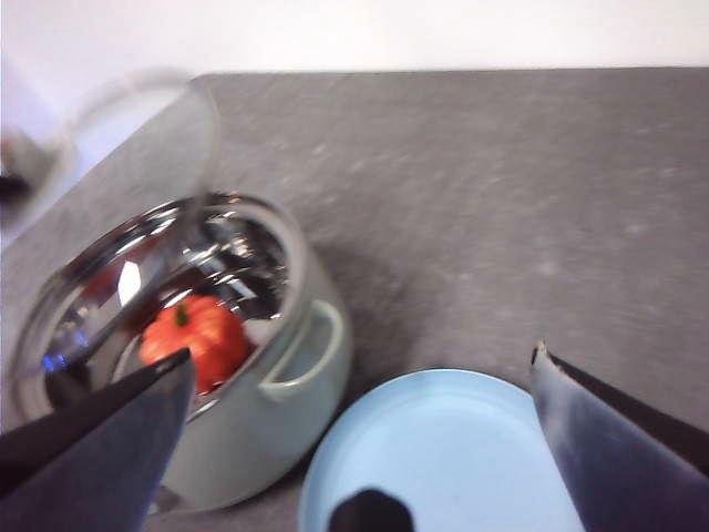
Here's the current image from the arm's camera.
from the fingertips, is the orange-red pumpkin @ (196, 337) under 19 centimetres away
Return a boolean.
false
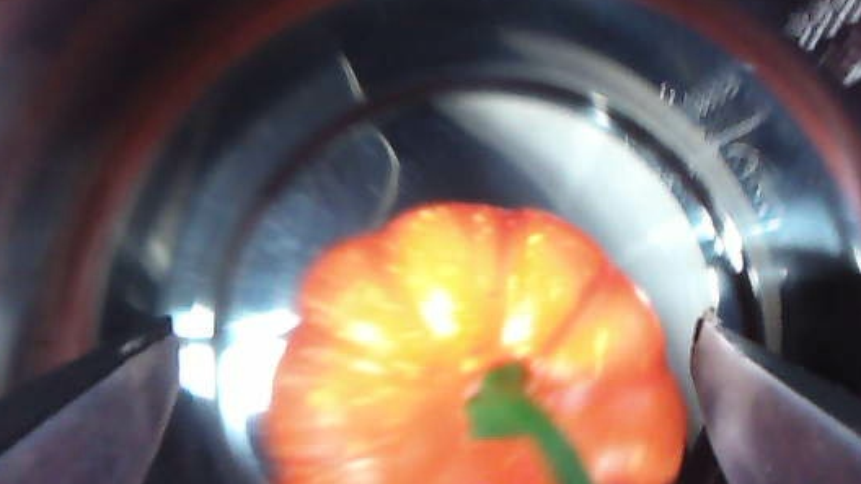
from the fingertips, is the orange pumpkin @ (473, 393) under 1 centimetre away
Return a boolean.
false
